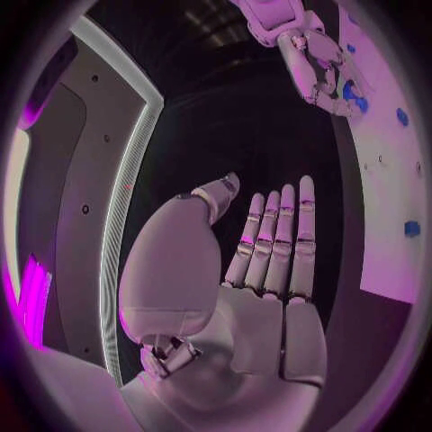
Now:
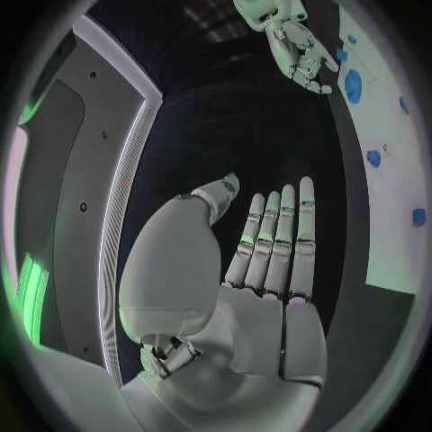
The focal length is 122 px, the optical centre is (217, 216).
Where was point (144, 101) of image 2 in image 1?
[145, 104]
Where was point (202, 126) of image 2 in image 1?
[203, 130]
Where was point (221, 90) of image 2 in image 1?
[222, 94]
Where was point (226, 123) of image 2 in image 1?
[226, 128]
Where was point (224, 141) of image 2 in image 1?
[225, 146]
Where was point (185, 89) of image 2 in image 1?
[186, 93]
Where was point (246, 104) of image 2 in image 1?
[246, 109]
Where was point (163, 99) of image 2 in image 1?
[164, 103]
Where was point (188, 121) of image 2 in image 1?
[189, 125]
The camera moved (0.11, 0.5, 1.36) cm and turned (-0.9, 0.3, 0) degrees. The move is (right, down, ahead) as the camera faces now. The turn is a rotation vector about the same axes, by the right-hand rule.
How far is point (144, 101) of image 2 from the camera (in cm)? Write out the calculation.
In image 1: (145, 104)
Lens distortion: too large to triangulate
Depth by eye ≈ 101.5 cm
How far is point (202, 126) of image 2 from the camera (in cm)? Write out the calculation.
In image 1: (203, 130)
Lens distortion: too large to triangulate
Depth by eye ≈ 81.6 cm
